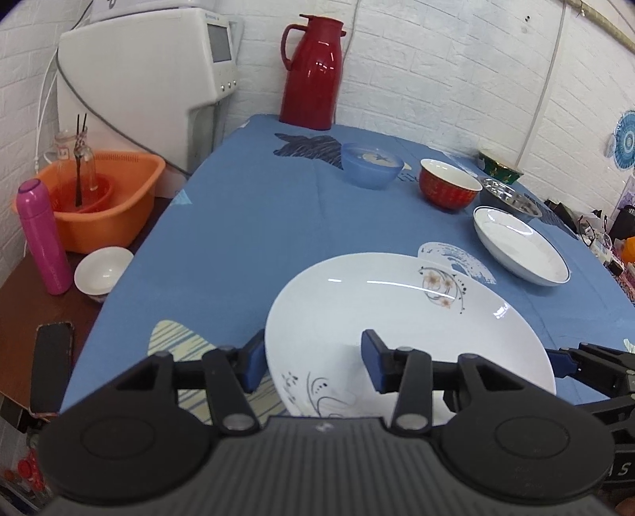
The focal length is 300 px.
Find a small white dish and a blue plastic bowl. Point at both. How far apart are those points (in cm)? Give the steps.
Small white dish: pixel (521, 249), depth ≈ 38.6 cm
Blue plastic bowl: pixel (369, 167), depth ≈ 40.4 cm
Offset across the image ≈ 26.6 cm
Depth offset = 40.4 − 38.6 = 1.8 cm
Total distance = √(offset across the image² + depth offset²) = √(26.6² + 1.8²) = 26.7 cm
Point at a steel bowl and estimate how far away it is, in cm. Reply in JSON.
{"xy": [492, 196], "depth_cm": 44.3}
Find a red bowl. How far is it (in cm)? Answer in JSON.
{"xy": [448, 187], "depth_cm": 39.3}
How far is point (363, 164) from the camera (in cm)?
40.4
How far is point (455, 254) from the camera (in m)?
0.34
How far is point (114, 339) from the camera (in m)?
0.16
